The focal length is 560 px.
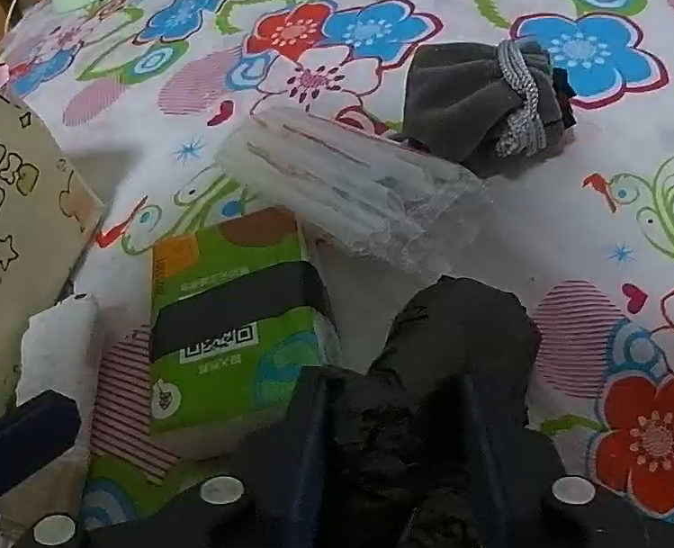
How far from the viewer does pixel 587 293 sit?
15.6cm

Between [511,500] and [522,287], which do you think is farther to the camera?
[522,287]

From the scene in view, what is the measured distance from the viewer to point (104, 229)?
0.238 m

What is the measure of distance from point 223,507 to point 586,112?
0.200 meters

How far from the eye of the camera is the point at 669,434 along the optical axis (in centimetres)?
12.4

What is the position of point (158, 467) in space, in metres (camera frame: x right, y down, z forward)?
(-0.057, 0.061, 0.161)

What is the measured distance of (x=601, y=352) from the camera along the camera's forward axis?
144 millimetres

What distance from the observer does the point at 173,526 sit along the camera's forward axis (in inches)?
2.85

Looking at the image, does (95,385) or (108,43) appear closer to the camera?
(95,385)

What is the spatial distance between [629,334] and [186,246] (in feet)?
0.458

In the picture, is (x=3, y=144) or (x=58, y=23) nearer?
(x=3, y=144)

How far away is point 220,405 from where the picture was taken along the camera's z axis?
140 mm

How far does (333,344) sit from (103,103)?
0.251m

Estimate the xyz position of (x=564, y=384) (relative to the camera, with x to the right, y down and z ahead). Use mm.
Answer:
(62, 31, 142)

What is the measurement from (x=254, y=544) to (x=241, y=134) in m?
0.163

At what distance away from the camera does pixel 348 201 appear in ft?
0.545

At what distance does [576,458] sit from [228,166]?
0.512 ft

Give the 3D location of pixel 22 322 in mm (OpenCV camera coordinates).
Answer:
(-125, 20, 194)

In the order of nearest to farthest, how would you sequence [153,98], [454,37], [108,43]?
[454,37] → [153,98] → [108,43]

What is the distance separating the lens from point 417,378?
11.9 centimetres

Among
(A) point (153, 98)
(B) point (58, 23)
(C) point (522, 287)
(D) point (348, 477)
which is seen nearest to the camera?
(D) point (348, 477)

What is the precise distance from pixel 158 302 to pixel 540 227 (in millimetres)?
126

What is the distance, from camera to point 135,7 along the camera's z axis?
424 mm
